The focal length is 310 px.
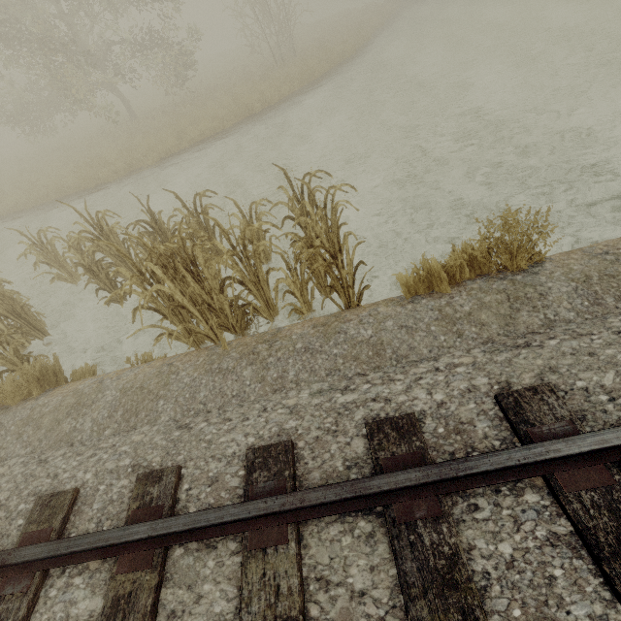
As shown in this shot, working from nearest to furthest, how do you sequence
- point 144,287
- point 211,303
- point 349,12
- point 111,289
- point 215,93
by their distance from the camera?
point 144,287 < point 211,303 < point 111,289 < point 215,93 < point 349,12

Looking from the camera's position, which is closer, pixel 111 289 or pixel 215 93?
pixel 111 289

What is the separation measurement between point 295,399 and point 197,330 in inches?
80.6

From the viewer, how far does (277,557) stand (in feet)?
6.52

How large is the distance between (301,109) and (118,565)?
1487 cm

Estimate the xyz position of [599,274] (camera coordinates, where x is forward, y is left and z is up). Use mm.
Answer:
(3006, -2795, 352)

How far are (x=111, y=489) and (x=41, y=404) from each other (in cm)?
215

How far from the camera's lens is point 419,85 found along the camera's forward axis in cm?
1107

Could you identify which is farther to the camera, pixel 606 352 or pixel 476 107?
pixel 476 107

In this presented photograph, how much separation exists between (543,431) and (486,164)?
6.15 meters

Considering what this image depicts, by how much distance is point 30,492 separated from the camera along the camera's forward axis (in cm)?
288

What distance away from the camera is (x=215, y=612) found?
1.92 m

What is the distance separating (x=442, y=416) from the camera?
7.71ft

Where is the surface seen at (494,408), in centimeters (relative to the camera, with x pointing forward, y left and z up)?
(229, -136, -73)

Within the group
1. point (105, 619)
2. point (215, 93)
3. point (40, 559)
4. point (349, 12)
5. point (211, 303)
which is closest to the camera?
point (105, 619)

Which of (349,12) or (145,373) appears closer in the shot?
(145,373)

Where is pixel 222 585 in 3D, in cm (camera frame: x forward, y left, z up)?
(201, 57, -178)

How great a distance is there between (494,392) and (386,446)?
93cm

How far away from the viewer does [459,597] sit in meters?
1.65

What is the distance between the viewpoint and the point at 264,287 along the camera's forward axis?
4.36m

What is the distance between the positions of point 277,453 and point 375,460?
0.76 m

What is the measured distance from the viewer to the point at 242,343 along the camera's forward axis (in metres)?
3.79

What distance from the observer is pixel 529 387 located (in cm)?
227
